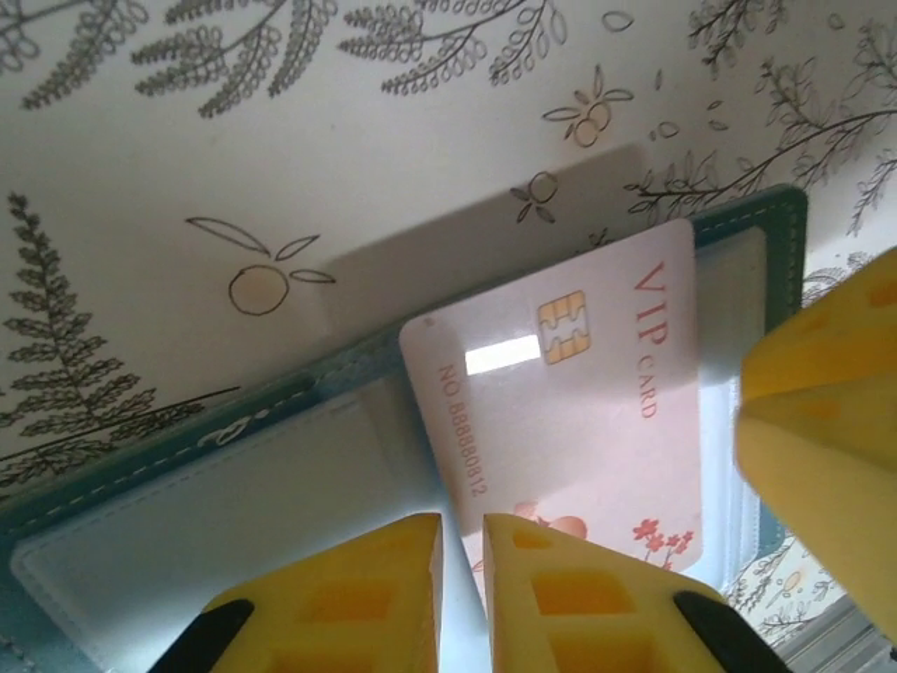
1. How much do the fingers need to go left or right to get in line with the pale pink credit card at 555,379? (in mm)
15 mm to the right
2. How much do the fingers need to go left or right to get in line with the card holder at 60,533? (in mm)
58 mm to the left
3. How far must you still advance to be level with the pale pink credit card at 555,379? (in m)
0.011 m
